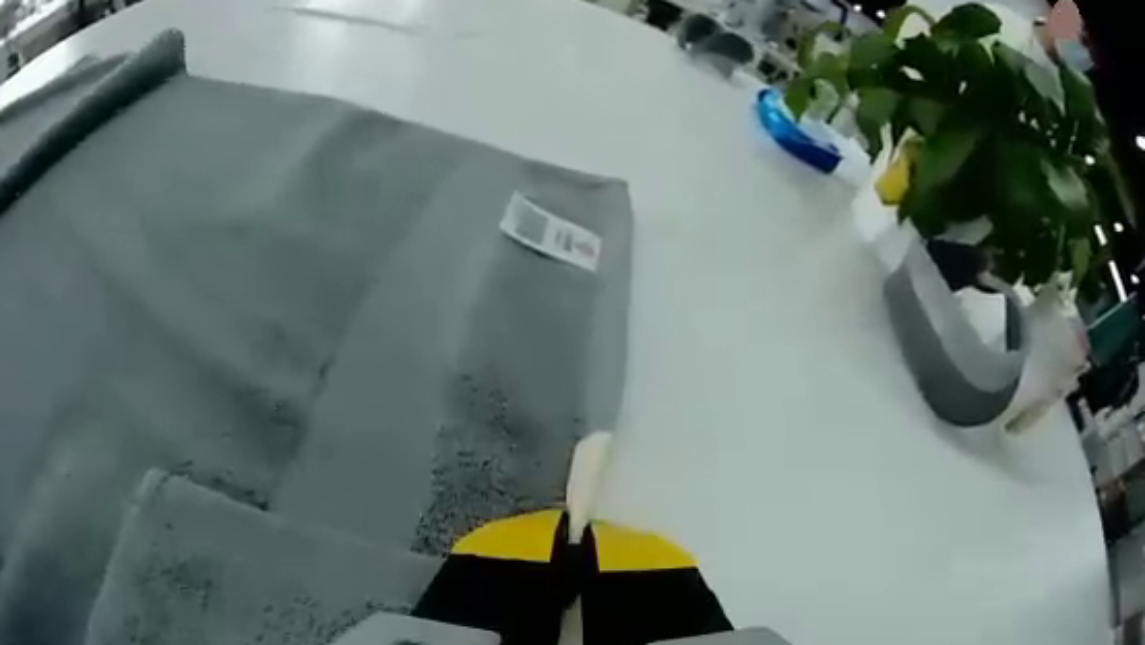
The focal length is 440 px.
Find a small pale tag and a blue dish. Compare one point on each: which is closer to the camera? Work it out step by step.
Small pale tag: pixel (552, 236), depth ≈ 19.6 cm
Blue dish: pixel (823, 156), depth ≈ 46.9 cm
Comparison: 19.6 < 46.9
Closer to the camera: small pale tag
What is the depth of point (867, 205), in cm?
37.6
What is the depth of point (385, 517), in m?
0.100
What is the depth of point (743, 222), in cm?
28.4
